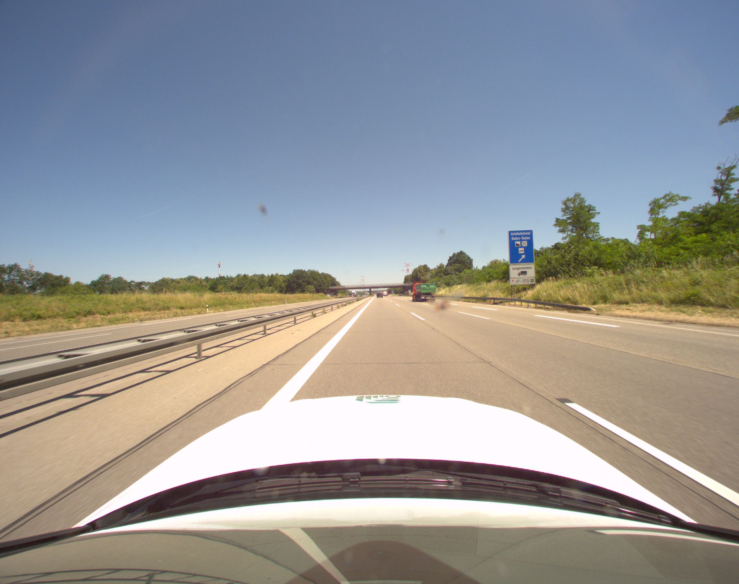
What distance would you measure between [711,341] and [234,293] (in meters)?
60.5

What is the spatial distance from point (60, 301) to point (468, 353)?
111ft

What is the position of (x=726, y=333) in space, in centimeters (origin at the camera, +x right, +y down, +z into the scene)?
(1189, 145, 936)

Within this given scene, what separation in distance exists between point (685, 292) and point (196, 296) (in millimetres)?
50658

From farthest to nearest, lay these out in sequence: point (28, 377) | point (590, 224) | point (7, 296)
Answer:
point (590, 224), point (7, 296), point (28, 377)

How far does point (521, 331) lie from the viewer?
1054cm

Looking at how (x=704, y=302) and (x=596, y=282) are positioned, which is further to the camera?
(x=596, y=282)

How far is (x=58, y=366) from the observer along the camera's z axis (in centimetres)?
349

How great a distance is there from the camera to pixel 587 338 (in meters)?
8.69

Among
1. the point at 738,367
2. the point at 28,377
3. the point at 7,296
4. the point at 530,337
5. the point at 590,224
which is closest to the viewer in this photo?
the point at 28,377

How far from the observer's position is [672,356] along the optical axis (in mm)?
6181

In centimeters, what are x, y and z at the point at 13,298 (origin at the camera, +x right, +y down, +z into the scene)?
(-2721, 65, 2081)

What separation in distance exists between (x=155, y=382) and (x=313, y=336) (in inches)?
213

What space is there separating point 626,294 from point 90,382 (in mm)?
25685

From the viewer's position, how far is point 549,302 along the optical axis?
85.1ft

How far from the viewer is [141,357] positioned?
4776mm

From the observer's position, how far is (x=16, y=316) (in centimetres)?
1917

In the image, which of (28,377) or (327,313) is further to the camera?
(327,313)

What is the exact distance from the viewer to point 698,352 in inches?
259

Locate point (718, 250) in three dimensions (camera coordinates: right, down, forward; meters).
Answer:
(24.42, -2.76, 19.65)

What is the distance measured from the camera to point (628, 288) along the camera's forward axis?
62.5 ft

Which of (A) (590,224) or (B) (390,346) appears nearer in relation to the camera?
(B) (390,346)

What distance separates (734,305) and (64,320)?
4178 cm
